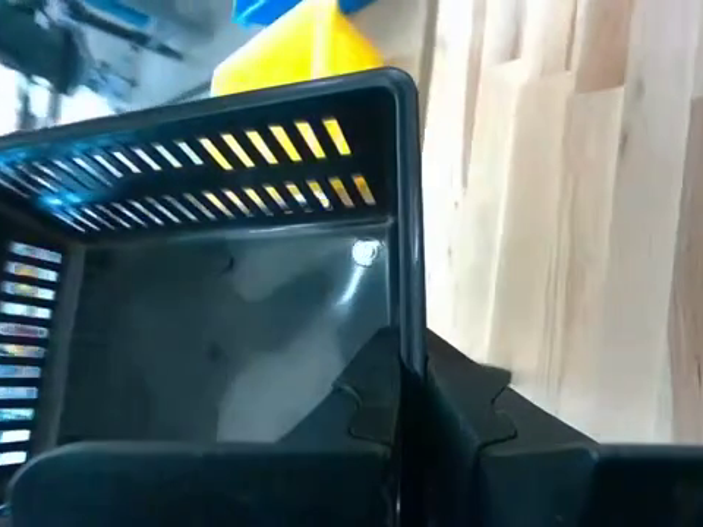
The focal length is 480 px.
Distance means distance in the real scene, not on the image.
The point at (533, 84) and the point at (303, 349) are 14.1 inches apart.
From the viewpoint of this photo, the point at (261, 100) is 4.5 inches away.
Out of the point at (303, 349) and the point at (533, 84), the one further from the camera is the point at (533, 84).
Depth comparison of the point at (523, 173) and the point at (258, 208): the farther is the point at (523, 173).
The camera sees the point at (570, 28) at a depth of 15.2 inches.
Relative to the camera, the point at (90, 409) sits at a depth of 6.9 inches.
